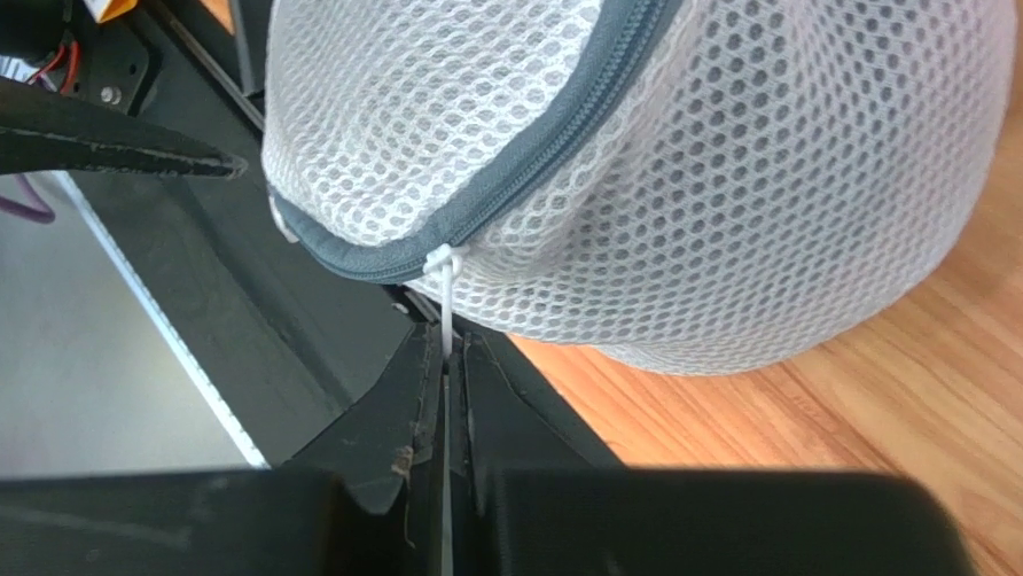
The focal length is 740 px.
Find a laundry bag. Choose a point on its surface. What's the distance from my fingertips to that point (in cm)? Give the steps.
Where the fingertips would meet: at (450, 340), depth: about 14.9 cm
Laundry bag: at (643, 52), depth: about 10.9 cm
Ahead = object depth - fingertip depth = 10.9 - 14.9 = -4.0 cm
Right of the fingertips: about 2.9 cm
Down from the fingertips: about -4.7 cm
Distance = sqrt(ahead^2 + right^2 + down^2) = sqrt((-4.0)^2 + 2.9^2 + (-4.7)^2) = 6.8 cm
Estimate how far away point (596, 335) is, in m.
0.159
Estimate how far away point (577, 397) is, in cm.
28.2
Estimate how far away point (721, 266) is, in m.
0.147
